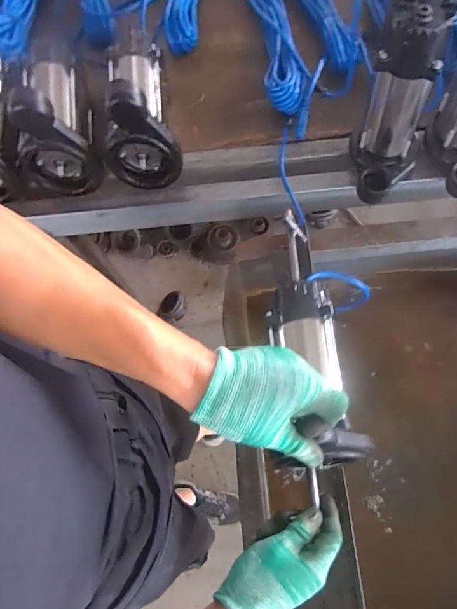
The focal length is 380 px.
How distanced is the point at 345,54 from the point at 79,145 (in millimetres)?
496

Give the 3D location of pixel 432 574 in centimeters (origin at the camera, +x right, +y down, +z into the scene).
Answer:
(34.5, 45.6, 50.9)

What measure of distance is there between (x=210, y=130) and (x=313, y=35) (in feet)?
0.902

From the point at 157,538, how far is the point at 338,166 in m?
0.683

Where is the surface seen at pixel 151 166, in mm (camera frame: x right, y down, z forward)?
(-119, -214, 762)

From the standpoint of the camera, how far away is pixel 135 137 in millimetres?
691

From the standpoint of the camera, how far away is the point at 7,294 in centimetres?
31.4

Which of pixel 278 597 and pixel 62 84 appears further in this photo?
pixel 62 84

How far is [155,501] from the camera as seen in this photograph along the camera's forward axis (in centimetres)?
43.3

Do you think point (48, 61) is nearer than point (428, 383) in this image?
No

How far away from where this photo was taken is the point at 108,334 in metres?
0.305

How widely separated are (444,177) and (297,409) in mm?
603

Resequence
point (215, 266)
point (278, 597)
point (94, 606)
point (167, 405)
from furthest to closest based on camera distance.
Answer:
point (215, 266), point (167, 405), point (94, 606), point (278, 597)

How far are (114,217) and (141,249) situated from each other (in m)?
0.836

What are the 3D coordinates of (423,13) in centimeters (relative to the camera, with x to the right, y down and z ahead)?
(24.5, -33.6, 52.5)

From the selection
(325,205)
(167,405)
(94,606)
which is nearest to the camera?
(94,606)

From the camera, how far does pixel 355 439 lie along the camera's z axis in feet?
1.193

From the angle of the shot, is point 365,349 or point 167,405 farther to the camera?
point 365,349

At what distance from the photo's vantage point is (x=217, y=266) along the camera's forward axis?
5.084ft

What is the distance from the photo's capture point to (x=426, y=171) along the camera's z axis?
707 mm

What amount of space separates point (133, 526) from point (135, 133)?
1.851 feet

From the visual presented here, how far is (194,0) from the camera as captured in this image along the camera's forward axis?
0.907 meters

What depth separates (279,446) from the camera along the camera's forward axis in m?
0.302
